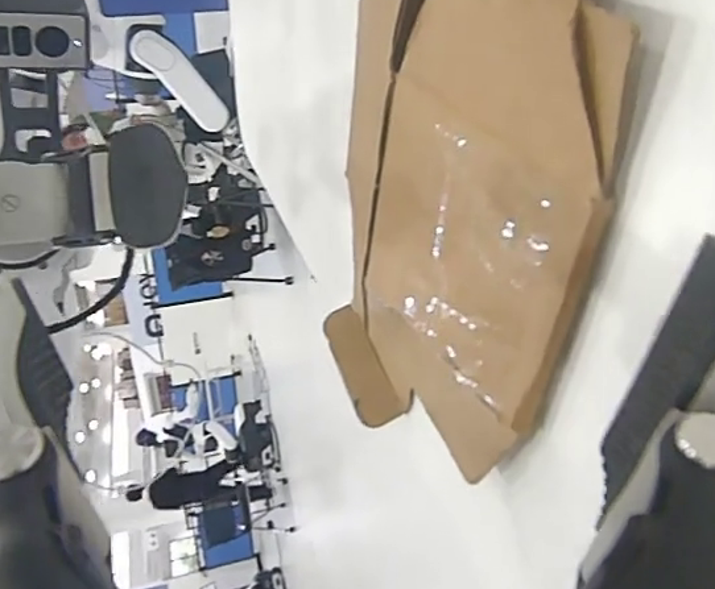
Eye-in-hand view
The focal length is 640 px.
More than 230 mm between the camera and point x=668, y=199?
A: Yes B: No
B
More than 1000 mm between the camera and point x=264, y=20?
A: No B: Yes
A
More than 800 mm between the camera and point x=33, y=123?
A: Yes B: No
B
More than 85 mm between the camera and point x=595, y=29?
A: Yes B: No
A
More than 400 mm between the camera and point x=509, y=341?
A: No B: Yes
A
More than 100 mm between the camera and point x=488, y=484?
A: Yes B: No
A
